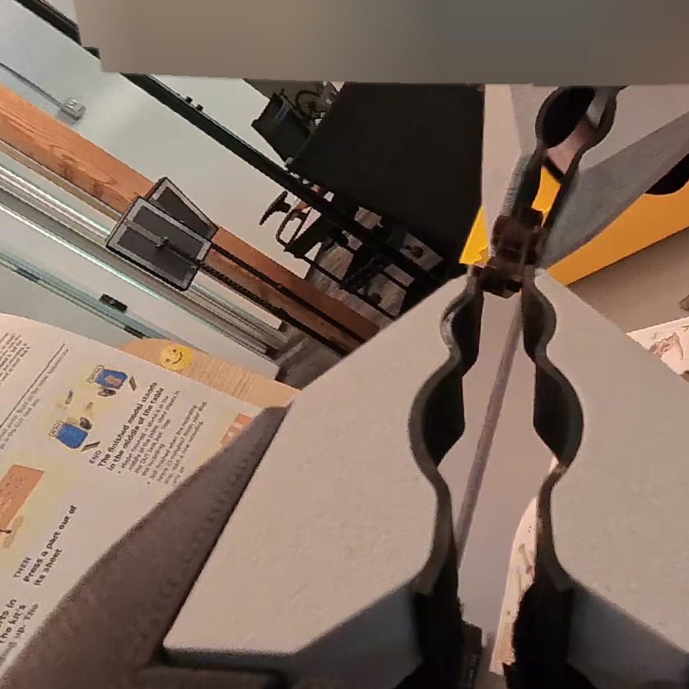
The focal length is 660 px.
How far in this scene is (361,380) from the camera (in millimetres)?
103

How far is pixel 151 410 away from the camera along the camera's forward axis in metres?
0.597

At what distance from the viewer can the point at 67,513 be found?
55.0 cm

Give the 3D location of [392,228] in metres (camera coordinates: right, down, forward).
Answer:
(0.238, -0.484, 2.767)

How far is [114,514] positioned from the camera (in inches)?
21.83

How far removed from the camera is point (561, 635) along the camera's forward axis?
0.069m

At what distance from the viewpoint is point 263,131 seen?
3.510 metres

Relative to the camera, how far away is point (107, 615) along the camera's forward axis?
0.076 metres

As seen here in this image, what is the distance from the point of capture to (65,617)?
77 mm

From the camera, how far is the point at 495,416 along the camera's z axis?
26.90 inches
